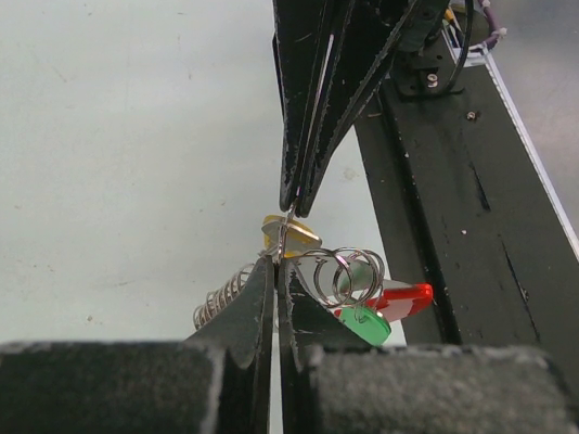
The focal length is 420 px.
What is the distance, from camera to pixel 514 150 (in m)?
0.412

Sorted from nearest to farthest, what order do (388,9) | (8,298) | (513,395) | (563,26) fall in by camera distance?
1. (513,395)
2. (388,9)
3. (8,298)
4. (563,26)

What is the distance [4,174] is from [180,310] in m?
0.225

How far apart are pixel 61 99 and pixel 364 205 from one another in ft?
1.097

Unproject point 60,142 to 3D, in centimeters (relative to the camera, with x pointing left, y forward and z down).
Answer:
(22.8, 41.4, -7.4)

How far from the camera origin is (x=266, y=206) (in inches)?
15.09

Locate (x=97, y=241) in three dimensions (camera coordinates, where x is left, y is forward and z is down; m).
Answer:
(0.169, 0.367, 0.021)

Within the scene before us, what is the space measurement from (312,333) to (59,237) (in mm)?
355

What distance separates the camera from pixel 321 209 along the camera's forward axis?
383mm

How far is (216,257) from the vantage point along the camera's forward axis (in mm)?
362

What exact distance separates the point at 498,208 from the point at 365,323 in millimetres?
234

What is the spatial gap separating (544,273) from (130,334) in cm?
34.3

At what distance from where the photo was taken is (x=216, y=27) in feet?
1.599

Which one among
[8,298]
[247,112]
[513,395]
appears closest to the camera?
[513,395]

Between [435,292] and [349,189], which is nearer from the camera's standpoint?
[435,292]

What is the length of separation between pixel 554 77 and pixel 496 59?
63 mm

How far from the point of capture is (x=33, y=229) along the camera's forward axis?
1.217 feet

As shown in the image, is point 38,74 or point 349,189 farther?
point 38,74

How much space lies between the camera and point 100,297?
344 mm

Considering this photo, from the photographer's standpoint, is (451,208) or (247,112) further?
(247,112)

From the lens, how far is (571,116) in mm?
434

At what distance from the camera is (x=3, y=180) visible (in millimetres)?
393

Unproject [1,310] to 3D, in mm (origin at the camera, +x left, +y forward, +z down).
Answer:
(234, 337, 76)
